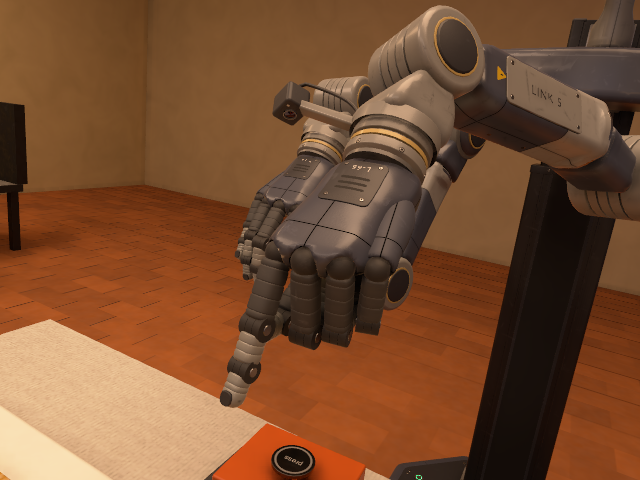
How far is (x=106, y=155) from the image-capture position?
580.4cm

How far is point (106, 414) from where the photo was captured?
501 mm

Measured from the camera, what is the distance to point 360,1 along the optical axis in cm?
455.1

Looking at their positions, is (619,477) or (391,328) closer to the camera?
(619,477)

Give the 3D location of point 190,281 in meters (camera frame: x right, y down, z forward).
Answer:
(-0.837, 0.268, 2.989)

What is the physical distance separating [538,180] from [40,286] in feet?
8.855

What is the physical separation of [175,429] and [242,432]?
2.77 inches

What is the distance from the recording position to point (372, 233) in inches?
10.42

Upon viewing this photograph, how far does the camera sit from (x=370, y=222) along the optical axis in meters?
0.268

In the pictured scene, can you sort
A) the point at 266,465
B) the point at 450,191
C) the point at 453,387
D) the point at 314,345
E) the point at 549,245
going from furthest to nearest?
the point at 450,191
the point at 453,387
the point at 549,245
the point at 266,465
the point at 314,345

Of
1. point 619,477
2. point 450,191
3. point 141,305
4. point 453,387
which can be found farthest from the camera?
point 450,191

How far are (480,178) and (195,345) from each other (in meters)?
3.130

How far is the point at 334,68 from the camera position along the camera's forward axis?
479.4 centimetres

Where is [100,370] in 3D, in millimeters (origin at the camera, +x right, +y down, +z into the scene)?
(-276, 164, 581)

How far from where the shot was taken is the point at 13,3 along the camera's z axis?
179.12 inches

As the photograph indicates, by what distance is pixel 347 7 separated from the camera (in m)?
4.624

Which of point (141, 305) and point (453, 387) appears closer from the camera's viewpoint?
point (453, 387)

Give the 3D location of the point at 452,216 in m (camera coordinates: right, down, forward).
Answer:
(1.275, -0.226, 4.452)

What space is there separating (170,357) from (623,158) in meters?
1.964

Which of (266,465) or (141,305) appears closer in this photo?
(266,465)

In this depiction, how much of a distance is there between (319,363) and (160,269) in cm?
151.9

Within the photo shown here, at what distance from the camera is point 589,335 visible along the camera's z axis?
9.367 feet

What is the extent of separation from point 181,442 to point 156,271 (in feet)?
9.172
